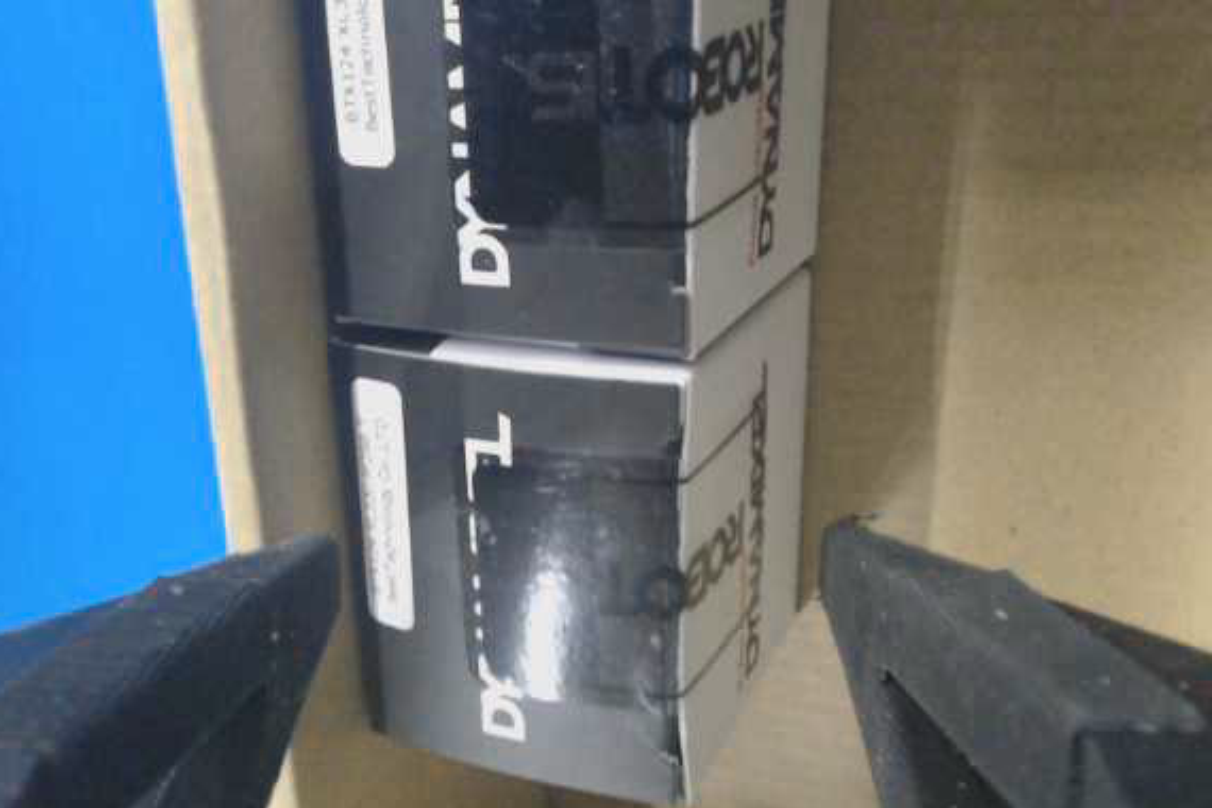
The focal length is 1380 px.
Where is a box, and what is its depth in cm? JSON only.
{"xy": [562, 171], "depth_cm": 15.0}
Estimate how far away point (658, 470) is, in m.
0.16
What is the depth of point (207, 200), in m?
0.15
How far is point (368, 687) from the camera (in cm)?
19.4
